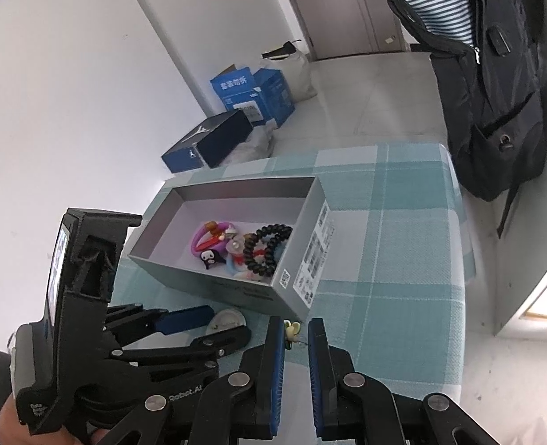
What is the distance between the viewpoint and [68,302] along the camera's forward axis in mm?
91

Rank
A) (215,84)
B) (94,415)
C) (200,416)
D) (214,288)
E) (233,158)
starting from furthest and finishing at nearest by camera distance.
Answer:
1. (215,84)
2. (233,158)
3. (214,288)
4. (94,415)
5. (200,416)

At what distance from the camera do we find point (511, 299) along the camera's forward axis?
362 millimetres

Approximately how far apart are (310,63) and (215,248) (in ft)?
8.044

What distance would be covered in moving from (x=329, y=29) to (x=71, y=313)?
2.560 m

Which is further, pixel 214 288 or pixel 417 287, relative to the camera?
pixel 214 288

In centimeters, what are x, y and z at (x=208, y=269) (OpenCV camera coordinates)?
(-6.9, 4.8, 27.9)

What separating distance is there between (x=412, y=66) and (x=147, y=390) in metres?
2.070

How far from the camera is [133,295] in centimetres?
30.6

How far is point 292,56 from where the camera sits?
1342mm

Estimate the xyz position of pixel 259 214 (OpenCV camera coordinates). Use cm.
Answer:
(-1.4, -0.8, 27.9)

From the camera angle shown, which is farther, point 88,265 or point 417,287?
point 417,287

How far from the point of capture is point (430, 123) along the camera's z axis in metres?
0.994

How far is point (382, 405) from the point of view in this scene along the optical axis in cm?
5.9

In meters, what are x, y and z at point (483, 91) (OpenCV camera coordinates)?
(0.272, -0.188, 0.257)

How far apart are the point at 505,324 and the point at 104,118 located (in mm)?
1407

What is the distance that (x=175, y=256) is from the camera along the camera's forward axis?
12.05 inches

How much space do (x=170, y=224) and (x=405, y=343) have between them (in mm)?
265

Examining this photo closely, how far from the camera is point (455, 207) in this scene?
0.683 feet

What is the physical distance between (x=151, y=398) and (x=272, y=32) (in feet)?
7.555

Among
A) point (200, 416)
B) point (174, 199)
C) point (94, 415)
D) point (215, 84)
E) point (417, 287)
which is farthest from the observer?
point (215, 84)

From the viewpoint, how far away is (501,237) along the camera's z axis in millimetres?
481
